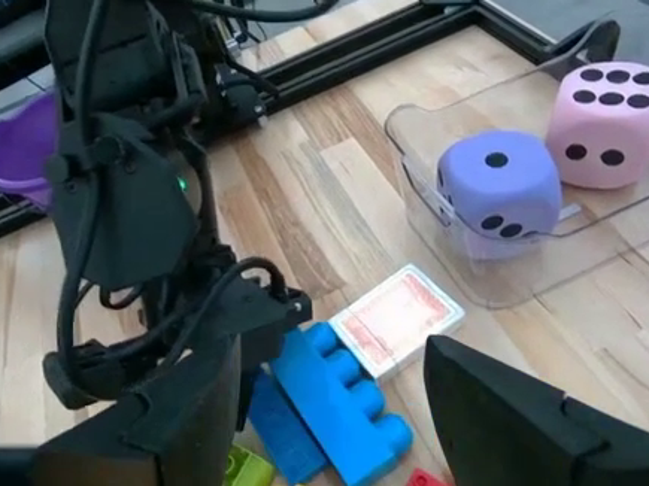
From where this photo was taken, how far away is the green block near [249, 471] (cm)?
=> 35.0
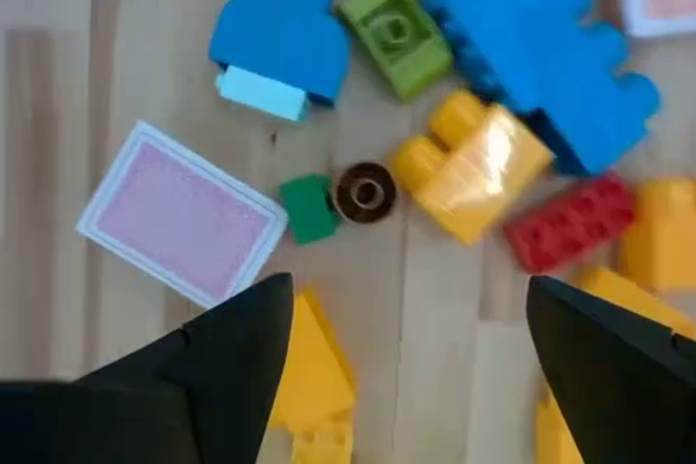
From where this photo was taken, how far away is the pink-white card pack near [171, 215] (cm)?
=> 23.2
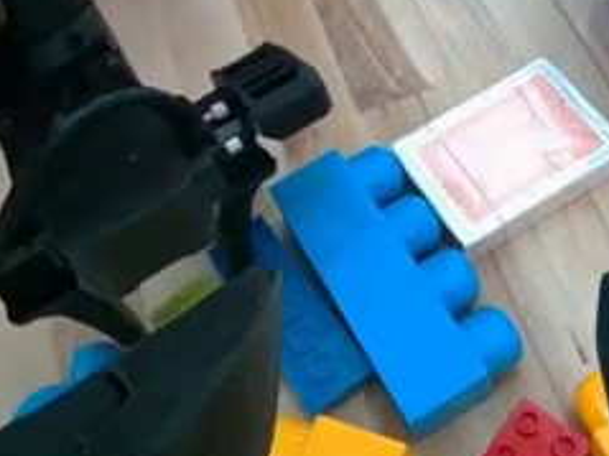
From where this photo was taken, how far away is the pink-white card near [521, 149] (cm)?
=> 38.7
